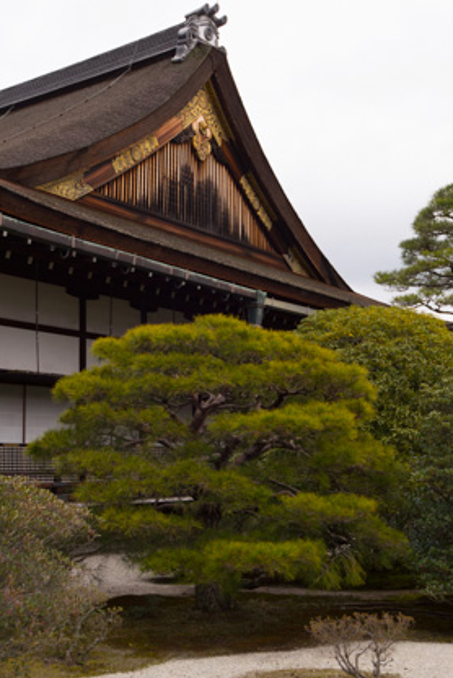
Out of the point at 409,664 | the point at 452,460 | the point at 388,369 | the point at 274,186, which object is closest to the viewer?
the point at 409,664

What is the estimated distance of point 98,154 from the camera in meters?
14.9

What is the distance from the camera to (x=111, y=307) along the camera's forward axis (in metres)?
14.3

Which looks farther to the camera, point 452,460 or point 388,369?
point 388,369

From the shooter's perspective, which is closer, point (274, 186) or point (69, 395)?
point (69, 395)

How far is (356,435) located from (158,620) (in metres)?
3.48

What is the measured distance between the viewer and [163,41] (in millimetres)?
21138

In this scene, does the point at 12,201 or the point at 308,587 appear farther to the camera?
the point at 308,587

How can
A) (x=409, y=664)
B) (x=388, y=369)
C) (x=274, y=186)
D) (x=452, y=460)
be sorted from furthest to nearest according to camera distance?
(x=274, y=186) → (x=388, y=369) → (x=452, y=460) → (x=409, y=664)

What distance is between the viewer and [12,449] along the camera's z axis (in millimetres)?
11584

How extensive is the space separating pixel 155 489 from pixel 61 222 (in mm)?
4557

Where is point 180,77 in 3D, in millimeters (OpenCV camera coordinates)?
(-1029, -5780, 18309)

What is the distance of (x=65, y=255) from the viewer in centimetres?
1155

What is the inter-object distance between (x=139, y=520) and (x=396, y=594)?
18.9 feet

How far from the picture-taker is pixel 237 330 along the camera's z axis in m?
9.29

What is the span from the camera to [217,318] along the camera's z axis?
950 cm

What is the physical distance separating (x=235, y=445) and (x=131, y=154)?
26.7ft

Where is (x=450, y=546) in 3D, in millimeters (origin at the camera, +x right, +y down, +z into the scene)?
(2639, 2450, 9879)

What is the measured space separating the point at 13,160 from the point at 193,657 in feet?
27.2

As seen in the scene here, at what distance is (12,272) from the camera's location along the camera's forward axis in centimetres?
1251

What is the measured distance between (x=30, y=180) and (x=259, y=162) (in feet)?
24.1

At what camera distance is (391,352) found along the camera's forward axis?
11.8 meters

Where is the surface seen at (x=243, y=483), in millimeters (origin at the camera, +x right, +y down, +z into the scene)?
(179, 1517, 8727)
